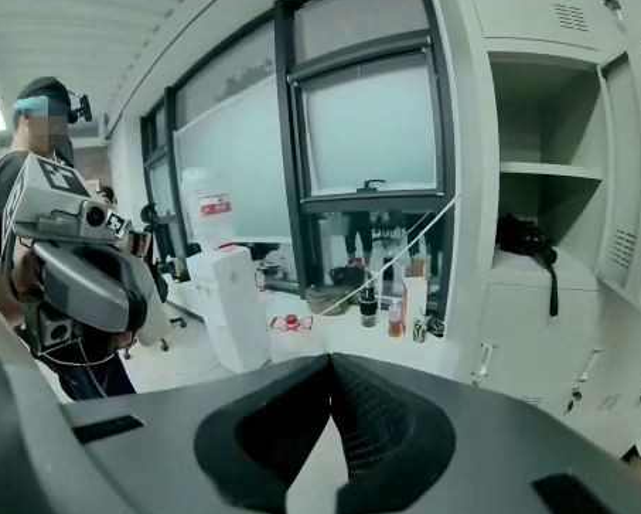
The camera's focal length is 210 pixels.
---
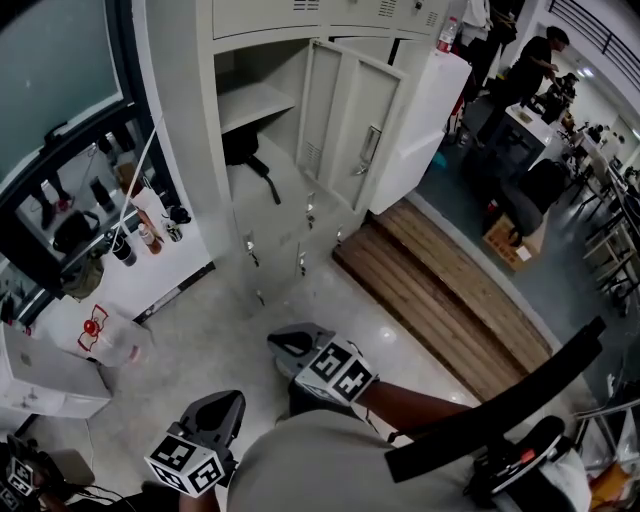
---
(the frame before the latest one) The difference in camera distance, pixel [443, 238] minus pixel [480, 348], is 0.633 m.
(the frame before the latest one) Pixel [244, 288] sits 1.255 m from the camera.
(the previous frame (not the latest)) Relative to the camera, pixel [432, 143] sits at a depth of 0.921 m.
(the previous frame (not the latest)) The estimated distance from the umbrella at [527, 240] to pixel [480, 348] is 0.285 m.
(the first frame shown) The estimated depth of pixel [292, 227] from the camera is 1.422 m.
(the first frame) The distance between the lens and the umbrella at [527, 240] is 0.380 m.
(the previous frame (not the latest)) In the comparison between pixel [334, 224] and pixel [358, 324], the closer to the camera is pixel [358, 324].
